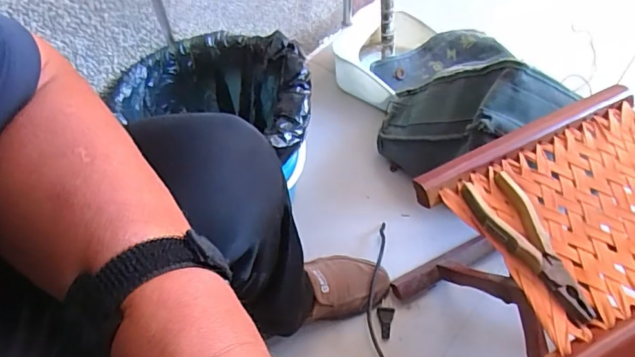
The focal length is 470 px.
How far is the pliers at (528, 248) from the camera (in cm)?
48.5
